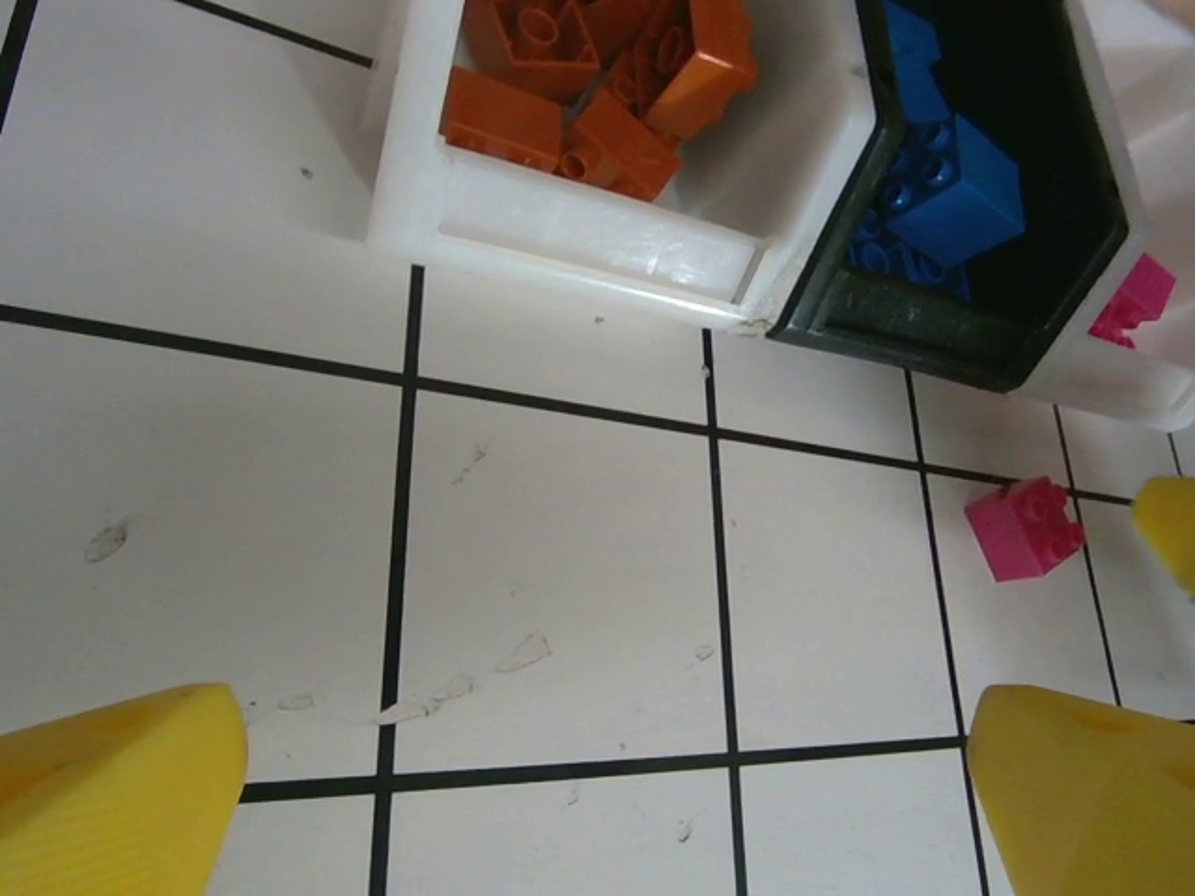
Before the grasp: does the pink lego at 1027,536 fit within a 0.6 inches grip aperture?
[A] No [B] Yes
[A] No
